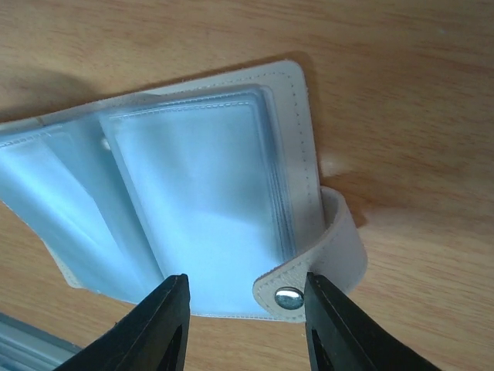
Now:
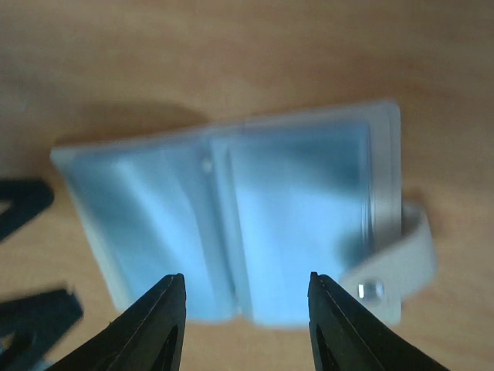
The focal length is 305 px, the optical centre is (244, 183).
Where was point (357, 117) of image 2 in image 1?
[253, 82]
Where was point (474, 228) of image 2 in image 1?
[414, 219]
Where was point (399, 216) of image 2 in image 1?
[318, 205]
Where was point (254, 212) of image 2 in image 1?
[159, 198]
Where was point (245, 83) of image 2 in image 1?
[128, 46]
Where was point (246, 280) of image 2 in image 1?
[168, 268]
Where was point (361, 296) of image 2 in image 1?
[275, 295]
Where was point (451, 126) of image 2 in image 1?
[374, 90]
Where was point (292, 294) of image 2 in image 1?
[216, 285]
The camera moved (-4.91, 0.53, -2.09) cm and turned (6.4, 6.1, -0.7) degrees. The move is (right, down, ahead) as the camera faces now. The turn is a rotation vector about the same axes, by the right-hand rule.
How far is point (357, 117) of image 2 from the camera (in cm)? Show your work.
Same point in image 1: (253, 82)
Lens distortion: small
With the camera's turn undone = (253, 82) rotated by (-6.4, -6.1, 0.7) degrees = (222, 118)
Shift in x = 222 - 357 = -135 px
Pixels from centre = 222 - 244 = -22 px
Depth = (focal length * move right - pixels from centre * move ahead) / shift = (305 * (-4.91) - (-22) * (-2.09)) / (-135) = (-1497.55 - 45.98) / (-135) = -1543.53 / (-135) = 11.4 cm
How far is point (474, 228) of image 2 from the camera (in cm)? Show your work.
Same point in image 1: (414, 219)
Lens distortion: small
With the camera's turn undone = (414, 219) rotated by (-6.4, -6.1, 0.7) degrees = (376, 253)
Shift in x = 376 - 474 = -98 px
Pixels from centre = 376 - 244 = 132 px
Depth = (focal length * move right - pixels from centre * move ahead) / shift = (305 * (-4.91) - 132 * (-2.09)) / (-98) = (-1497.55 - (-275.88)) / (-98) = -1221.67 / (-98) = 12.5 cm
